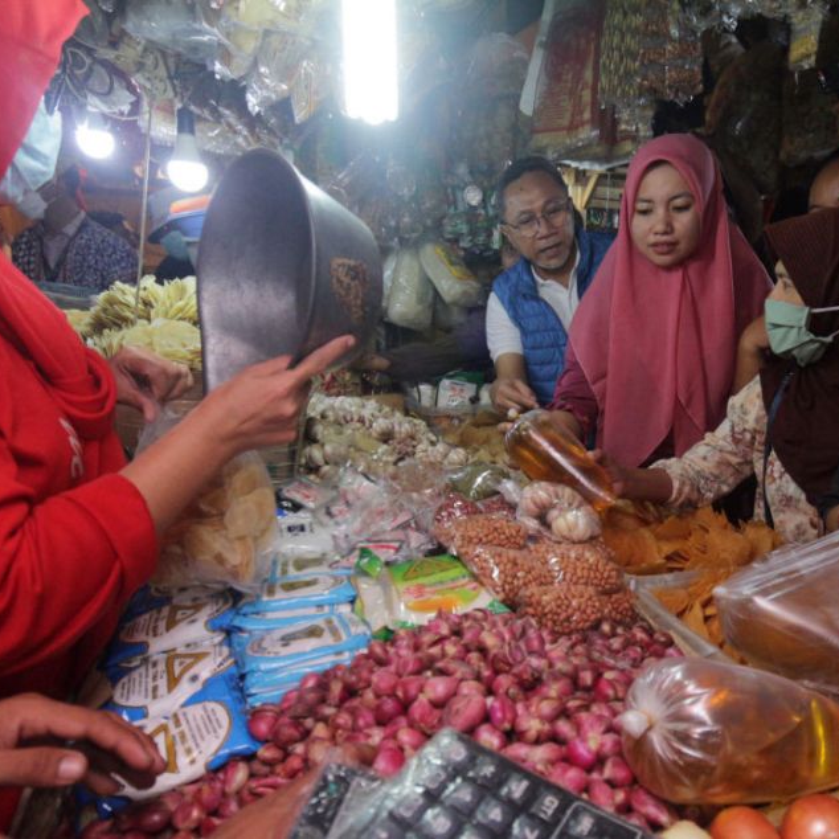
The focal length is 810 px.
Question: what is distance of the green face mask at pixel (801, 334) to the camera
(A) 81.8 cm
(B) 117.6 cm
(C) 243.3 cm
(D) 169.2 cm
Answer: (B)

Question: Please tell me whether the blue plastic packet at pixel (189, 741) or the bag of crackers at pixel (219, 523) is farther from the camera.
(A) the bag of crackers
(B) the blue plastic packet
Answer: (A)

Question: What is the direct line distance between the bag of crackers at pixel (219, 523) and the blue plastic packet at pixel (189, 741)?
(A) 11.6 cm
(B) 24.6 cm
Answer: (B)

